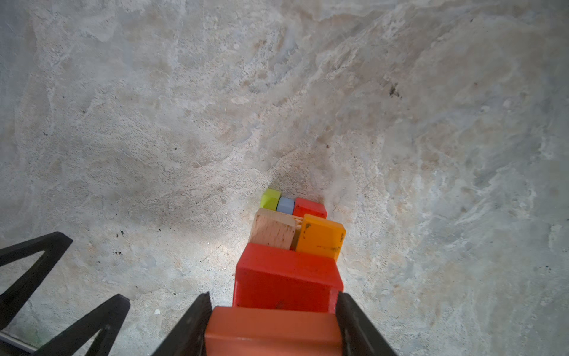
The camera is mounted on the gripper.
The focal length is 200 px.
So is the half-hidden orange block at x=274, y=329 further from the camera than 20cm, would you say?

no

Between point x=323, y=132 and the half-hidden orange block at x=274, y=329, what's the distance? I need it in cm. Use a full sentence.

Measured point to point, point x=323, y=132 and the half-hidden orange block at x=274, y=329 are 15.9cm apart.

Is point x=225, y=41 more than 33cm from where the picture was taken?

no

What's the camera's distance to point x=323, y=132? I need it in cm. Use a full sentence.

From where the picture was taken, point x=323, y=132 is about 19.2cm away.

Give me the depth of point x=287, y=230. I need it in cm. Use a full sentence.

The photo places point x=287, y=230 at a depth of 13.5cm.

